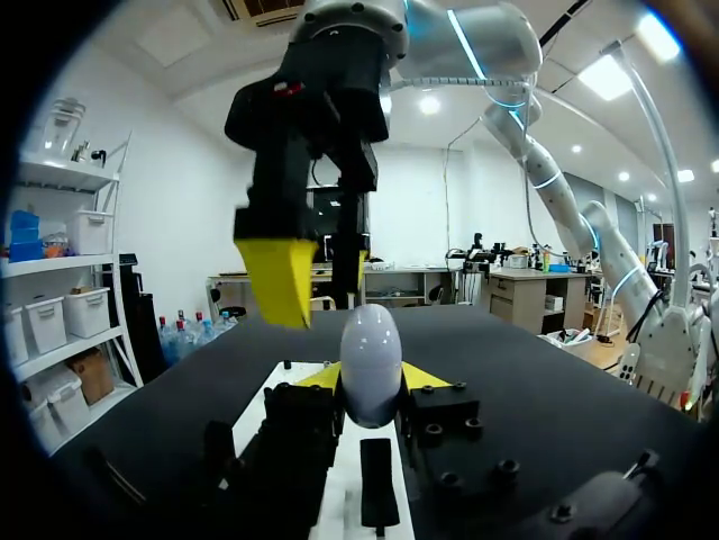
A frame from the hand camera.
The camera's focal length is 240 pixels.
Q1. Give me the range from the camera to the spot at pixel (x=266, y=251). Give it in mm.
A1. Approximately 72 millimetres.

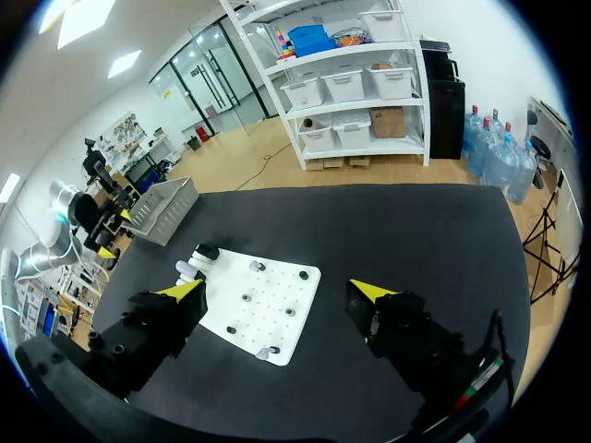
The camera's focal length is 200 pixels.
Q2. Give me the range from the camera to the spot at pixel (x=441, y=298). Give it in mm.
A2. Approximately 181 millimetres.

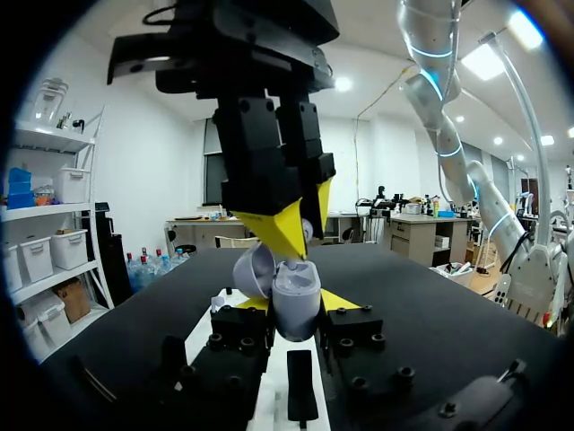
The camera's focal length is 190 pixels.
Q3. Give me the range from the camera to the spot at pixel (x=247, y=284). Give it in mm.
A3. Approximately 96 millimetres.

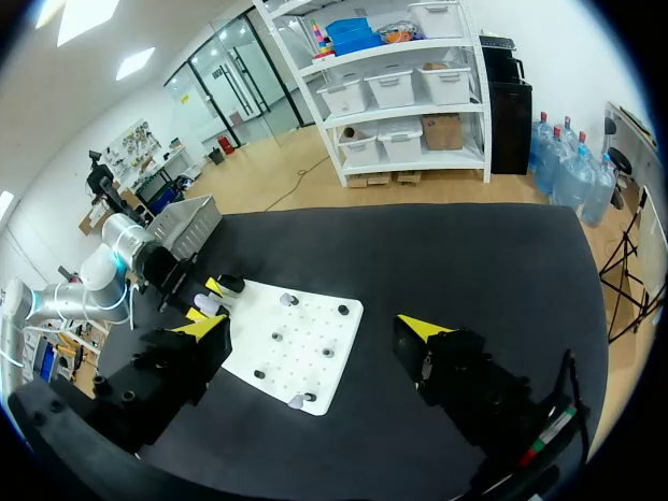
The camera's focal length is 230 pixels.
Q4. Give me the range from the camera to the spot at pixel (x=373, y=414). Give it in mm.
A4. Approximately 202 millimetres.

